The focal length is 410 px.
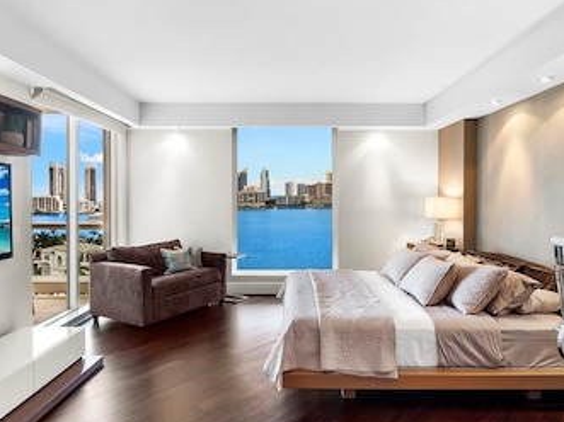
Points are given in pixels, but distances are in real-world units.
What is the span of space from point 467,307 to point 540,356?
529mm

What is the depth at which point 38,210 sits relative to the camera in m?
4.38

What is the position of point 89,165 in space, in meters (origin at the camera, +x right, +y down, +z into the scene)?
(-2.32, -0.55, 5.09)

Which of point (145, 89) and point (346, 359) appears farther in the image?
point (145, 89)

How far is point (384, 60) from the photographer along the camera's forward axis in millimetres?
3748

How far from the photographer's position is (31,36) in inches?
123

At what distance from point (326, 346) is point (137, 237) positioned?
4133 mm

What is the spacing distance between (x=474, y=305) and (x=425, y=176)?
3.39 meters

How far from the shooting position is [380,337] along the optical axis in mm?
2679

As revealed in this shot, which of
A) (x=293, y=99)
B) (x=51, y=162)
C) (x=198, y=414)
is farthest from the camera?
(x=293, y=99)

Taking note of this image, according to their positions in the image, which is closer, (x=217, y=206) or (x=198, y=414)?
(x=198, y=414)

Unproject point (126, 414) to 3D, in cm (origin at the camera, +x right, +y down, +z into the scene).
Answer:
(-98, 130, 269)

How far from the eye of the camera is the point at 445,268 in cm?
321

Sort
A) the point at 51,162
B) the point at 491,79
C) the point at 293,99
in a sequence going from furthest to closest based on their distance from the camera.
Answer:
the point at 293,99
the point at 51,162
the point at 491,79

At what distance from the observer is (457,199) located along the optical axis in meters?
5.11

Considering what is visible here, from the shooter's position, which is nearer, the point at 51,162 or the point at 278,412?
the point at 278,412

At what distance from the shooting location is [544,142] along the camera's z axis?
3.72 m

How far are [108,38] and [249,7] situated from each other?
130 centimetres

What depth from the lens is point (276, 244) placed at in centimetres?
710

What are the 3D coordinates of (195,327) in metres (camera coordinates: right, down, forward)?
(-0.92, 1.25, 4.46)

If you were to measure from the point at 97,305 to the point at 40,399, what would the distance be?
2013 millimetres

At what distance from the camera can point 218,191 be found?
597 cm

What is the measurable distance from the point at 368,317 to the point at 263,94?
3.24 meters
